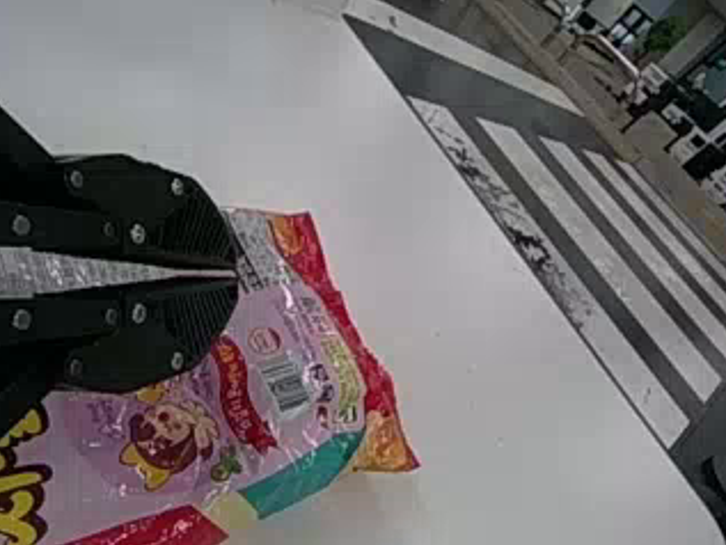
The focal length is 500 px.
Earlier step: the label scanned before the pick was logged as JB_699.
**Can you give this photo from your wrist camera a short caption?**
Gripper at a snack bag on a white table

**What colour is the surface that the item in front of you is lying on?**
White

**How far back is pixel (653, 24) relative to the bag @ (294, 330), as seen by the camera?**
roughly 12085 millimeters

**Distance of pixel (445, 122) from the lens?**
roughly 3009 millimeters

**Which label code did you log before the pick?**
JB_699

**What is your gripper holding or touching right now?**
The gripper's jaws are closed on part of a shiny, printed plastic bag.

